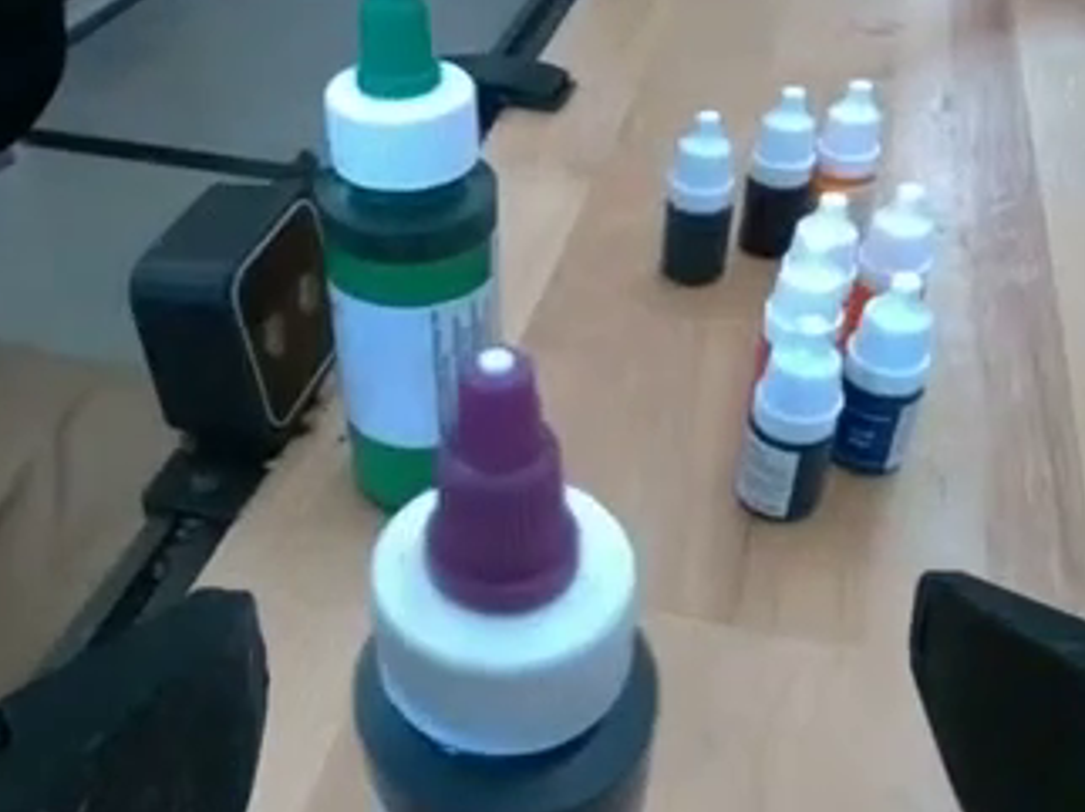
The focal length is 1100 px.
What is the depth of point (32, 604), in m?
0.500
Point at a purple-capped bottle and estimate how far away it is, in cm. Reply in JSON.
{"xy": [503, 689], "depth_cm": 10.6}
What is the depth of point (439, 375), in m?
0.220
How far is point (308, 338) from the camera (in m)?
0.264
